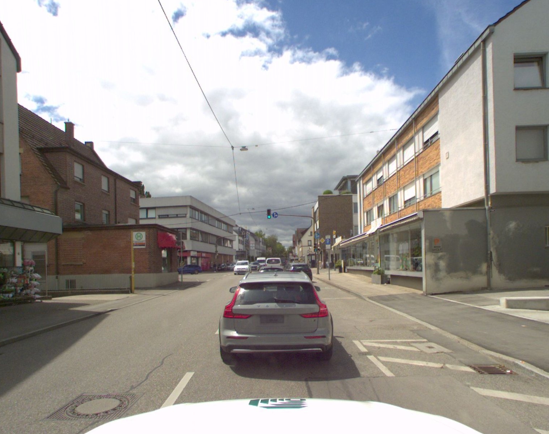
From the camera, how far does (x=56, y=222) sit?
15.4 metres

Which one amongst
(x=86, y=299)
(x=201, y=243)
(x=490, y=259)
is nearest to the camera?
(x=490, y=259)

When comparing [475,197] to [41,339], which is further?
[475,197]

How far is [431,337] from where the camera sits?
7.06 metres

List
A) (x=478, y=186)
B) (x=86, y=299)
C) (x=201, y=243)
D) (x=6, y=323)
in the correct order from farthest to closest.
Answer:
1. (x=201, y=243)
2. (x=86, y=299)
3. (x=478, y=186)
4. (x=6, y=323)

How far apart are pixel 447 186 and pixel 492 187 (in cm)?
380

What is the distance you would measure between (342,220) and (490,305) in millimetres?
42384

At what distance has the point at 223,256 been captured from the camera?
78.0 metres

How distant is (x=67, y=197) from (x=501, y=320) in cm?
2660

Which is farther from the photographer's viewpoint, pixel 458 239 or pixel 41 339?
pixel 458 239

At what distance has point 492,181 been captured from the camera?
1407cm

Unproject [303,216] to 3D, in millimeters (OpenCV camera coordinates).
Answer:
(2867, 40, 35424)

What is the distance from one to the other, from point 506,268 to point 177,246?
64.1 feet

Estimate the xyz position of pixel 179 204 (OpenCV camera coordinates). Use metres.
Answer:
(-15.35, -1.85, 57.39)

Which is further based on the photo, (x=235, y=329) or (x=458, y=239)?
(x=458, y=239)

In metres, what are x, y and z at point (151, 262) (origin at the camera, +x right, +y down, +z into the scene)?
(-8.25, 3.04, 23.20)

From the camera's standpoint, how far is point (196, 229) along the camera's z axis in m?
60.1

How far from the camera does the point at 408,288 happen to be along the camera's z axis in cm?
1603

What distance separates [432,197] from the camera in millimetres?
19714

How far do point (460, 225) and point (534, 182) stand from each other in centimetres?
302

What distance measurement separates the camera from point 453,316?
9180 millimetres

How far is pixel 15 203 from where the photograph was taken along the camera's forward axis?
532 inches

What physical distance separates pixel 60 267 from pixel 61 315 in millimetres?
14306
